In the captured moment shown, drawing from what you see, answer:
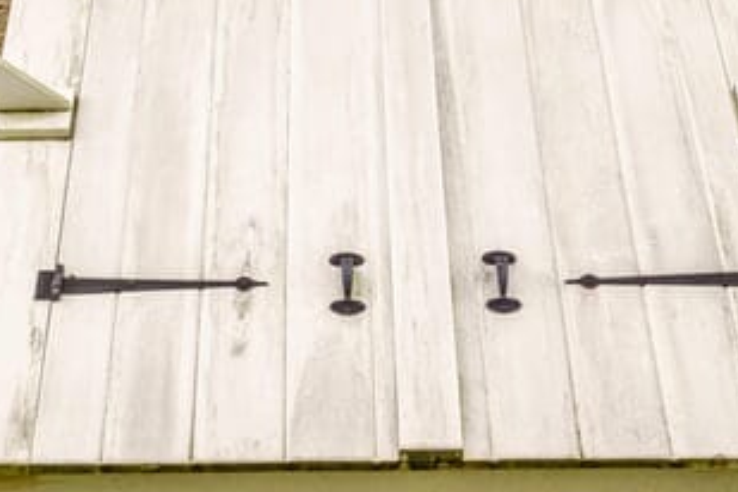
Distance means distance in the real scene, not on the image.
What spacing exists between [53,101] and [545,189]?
1442 millimetres

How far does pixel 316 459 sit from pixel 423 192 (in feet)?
3.06

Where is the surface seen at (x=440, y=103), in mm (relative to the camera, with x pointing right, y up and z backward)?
(211, 419, -5498)

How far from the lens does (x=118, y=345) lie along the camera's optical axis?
4890mm

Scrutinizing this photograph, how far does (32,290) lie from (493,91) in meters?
1.49

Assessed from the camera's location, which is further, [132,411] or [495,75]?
[495,75]

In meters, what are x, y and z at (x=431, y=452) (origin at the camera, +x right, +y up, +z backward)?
(0.15, -0.51, -4.65)

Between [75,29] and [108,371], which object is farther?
[75,29]

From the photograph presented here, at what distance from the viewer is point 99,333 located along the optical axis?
4918 millimetres

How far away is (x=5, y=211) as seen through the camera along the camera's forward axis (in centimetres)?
520

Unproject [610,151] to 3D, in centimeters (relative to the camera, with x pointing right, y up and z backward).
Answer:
(70, 27, -537)

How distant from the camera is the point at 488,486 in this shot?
15.6 feet

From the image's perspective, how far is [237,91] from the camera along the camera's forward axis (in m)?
5.54

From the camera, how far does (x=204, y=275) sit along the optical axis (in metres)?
5.03

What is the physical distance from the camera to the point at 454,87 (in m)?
5.56

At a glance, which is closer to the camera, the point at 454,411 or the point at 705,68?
the point at 454,411

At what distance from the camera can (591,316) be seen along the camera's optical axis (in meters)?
4.96

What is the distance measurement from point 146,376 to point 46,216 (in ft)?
2.11

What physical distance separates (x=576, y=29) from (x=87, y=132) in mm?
1531

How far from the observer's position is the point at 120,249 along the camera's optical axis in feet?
16.7

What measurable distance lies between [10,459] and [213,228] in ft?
2.93
